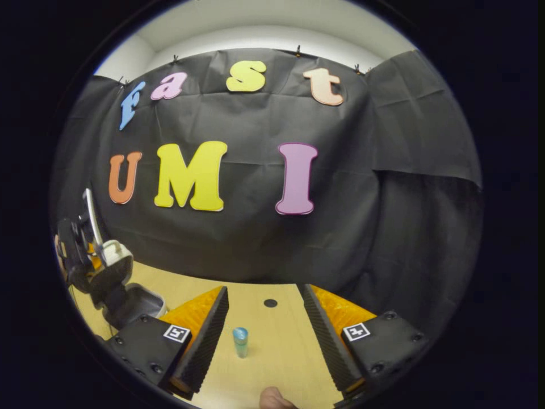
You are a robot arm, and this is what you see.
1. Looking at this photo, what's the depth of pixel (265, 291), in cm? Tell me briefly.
Close to 72.7 centimetres.
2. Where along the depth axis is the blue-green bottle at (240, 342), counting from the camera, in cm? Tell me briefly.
I'd estimate 29.6 centimetres.
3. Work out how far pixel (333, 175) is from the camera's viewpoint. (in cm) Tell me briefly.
It's 79.3 centimetres away.
